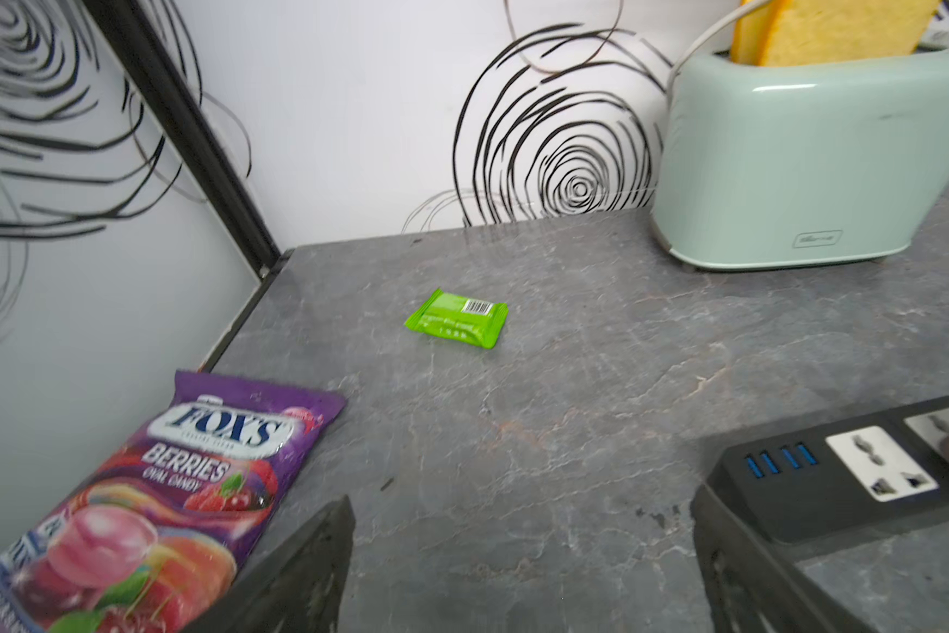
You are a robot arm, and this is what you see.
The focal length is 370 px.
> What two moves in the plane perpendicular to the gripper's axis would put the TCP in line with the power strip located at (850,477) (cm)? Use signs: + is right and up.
[+17.1, -6.9]
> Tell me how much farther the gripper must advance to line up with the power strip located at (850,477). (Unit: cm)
6.9
